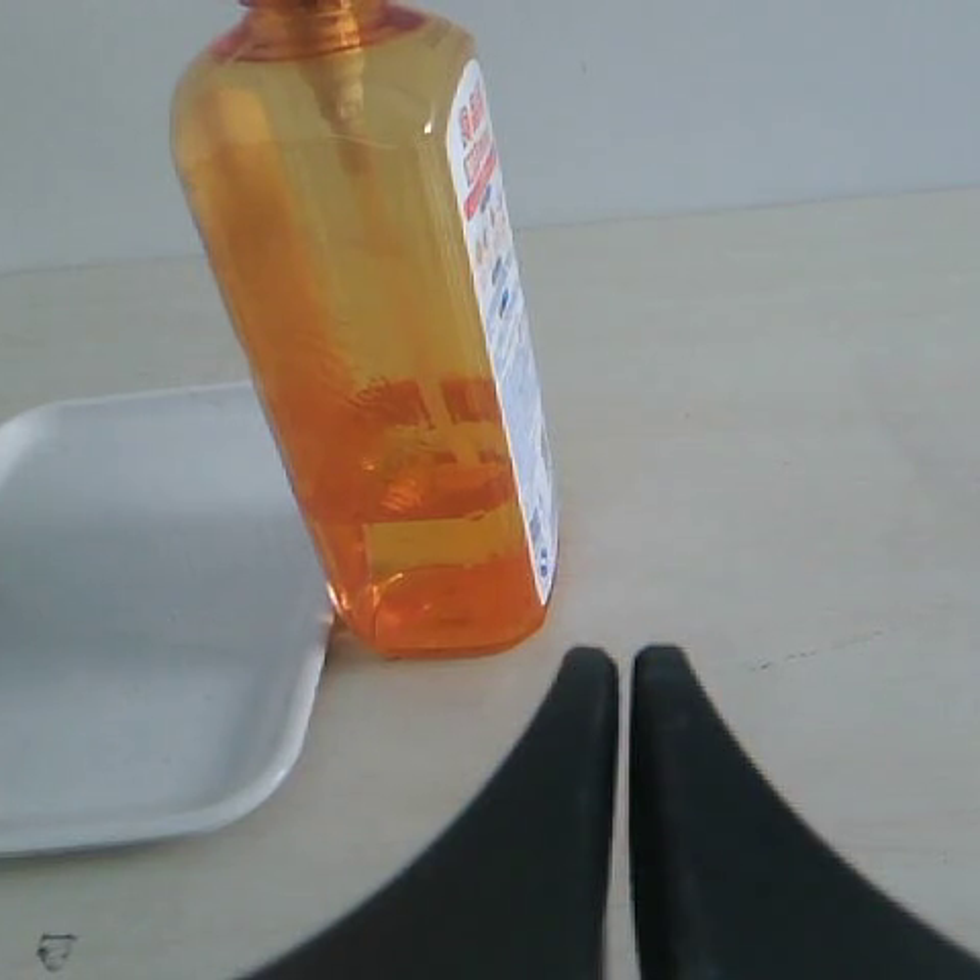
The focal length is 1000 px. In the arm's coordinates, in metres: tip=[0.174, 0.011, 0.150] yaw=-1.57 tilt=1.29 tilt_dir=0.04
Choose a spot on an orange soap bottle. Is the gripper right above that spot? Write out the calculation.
Orange soap bottle: at (386, 348)
Spot straight below the gripper: below the picture
Offset right in the picture ≈ -0.076 m
Offset up in the picture ≈ 0.171 m
Picture right, in the arm's axes = (cos(yaw), sin(yaw)) = (cos(-1.57), sin(-1.57)) = (0.001, -1.000)
Picture up, in the arm's axes = (-sin(yaw), cos(yaw)) = (1.000, 0.001)
Move = offset right × picture right + offset up × picture up = -0.076 × (0.001, -1.000) + 0.171 × (1.000, 0.001) = (0.171, 0.076) m
Goal = tip + move = (0.174, 0.011) + (0.171, 0.076) = (0.345, 0.087) m
Length of the move = √(0.171² + 0.076²) = 0.187 m
Lined up (within 0.02 m)? 0.187 ≥ 0.02, so no
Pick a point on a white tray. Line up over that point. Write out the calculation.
White tray: at (131, 615)
Spot straight below the gripper: below the picture
Offset right in the picture ≈ -0.214 m
Offset up in the picture ≈ 0.200 m
Picture right, in the arm's axes = (cos(yaw), sin(yaw)) = (cos(-1.57), sin(-1.57)) = (0.001, -1.000)
Picture up, in the arm's axes = (-sin(yaw), cos(yaw)) = (1.000, 0.001)
Move = offset right × picture right + offset up × picture up = -0.214 × (0.001, -1.000) + 0.200 × (1.000, 0.001) = (0.200, 0.214) m
Goal = tip + move = (0.174, 0.011) + (0.200, 0.214) = (0.374, 0.225) m
Length of the move = √(0.200² + 0.214²) = 0.293 m
Already lined up (within 0.02 m)? 0.293 ≥ 0.02, so no
